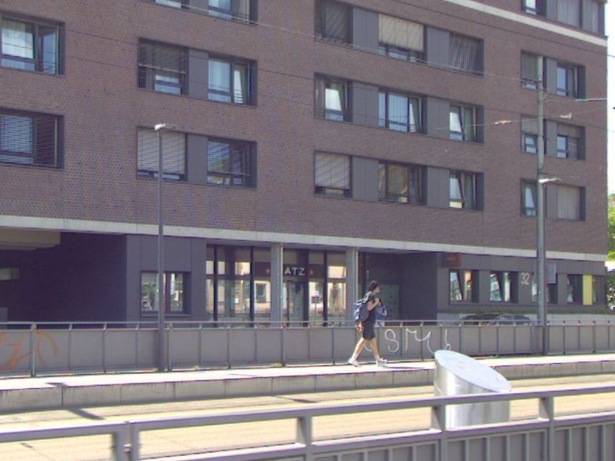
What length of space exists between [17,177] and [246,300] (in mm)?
11020

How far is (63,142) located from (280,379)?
43.9 feet

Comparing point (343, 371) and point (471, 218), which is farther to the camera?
point (471, 218)

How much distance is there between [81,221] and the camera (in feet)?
78.8

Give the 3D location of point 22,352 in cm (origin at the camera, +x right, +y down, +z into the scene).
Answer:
(-505, 208, 1307)

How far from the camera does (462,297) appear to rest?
3578 centimetres

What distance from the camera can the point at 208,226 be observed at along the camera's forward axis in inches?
1069

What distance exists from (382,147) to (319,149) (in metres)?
3.18

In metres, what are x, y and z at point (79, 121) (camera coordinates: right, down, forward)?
(-7.32, -3.42, 24.28)

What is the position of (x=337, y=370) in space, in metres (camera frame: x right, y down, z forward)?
(0.55, 2.57, 14.90)

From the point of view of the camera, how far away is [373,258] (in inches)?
1391

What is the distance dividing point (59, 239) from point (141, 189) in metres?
6.01

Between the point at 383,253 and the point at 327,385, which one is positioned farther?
the point at 383,253

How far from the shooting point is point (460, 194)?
120 feet

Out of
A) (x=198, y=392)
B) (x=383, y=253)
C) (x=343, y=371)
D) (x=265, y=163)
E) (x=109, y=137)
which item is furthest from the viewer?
(x=383, y=253)

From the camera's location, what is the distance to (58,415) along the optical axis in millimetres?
10088

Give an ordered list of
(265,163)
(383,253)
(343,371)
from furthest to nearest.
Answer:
(383,253)
(265,163)
(343,371)

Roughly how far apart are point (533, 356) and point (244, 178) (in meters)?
13.3

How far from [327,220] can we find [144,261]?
8.22 m

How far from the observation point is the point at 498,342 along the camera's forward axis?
70.9ft

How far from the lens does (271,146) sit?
29264 mm

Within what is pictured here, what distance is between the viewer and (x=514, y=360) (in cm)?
1832

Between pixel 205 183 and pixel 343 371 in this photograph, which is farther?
pixel 205 183
